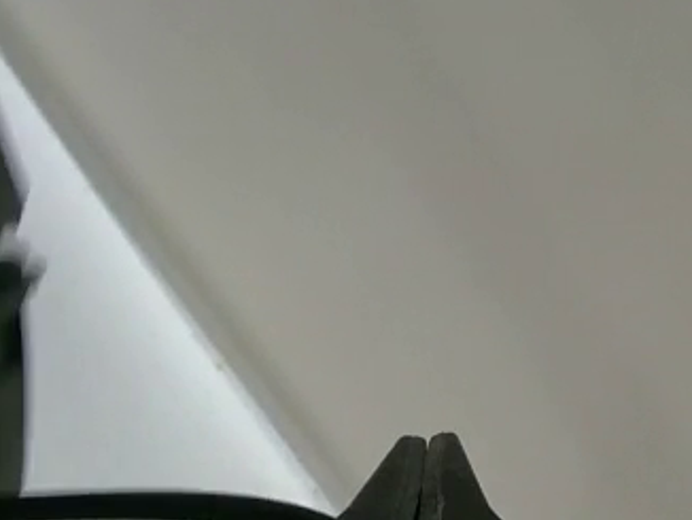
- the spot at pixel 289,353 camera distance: 65.6 centimetres
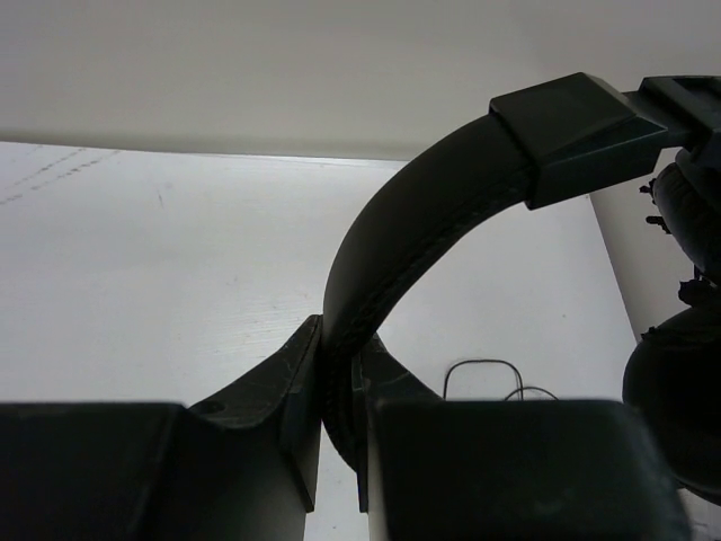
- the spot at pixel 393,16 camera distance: 43.6 centimetres
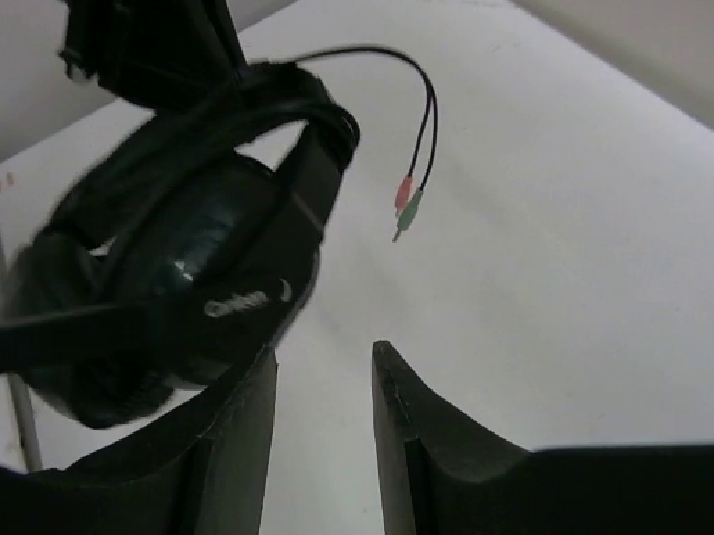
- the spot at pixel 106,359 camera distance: 18.0 centimetres
